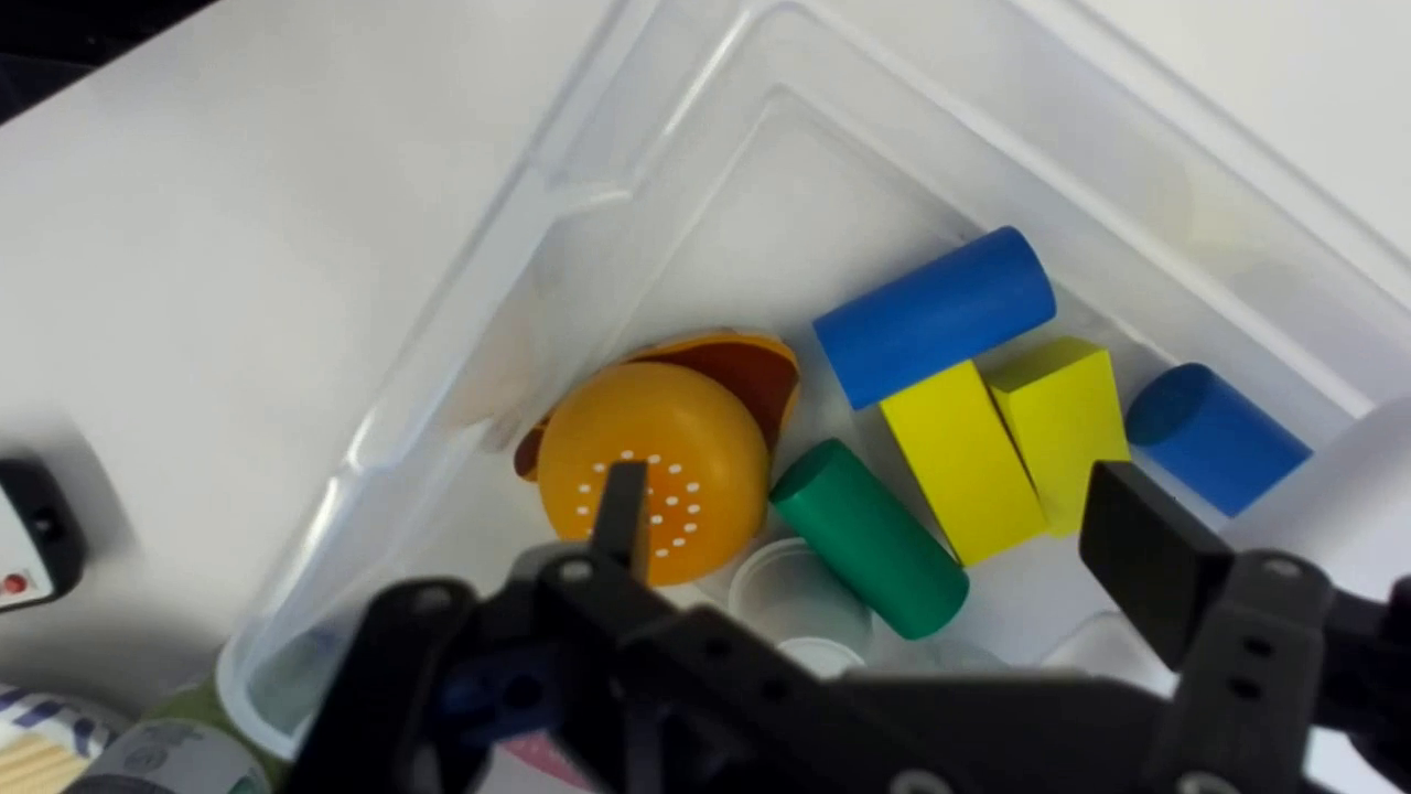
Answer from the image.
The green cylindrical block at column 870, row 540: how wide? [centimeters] 3 cm
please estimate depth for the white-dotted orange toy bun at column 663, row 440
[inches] 9 in
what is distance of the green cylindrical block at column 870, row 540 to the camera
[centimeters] 24 cm
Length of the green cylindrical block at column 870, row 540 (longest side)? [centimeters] 7 cm
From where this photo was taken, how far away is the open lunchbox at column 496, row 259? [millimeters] 139 mm
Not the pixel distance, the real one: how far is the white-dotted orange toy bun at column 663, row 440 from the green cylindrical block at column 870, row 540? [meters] 0.07 m
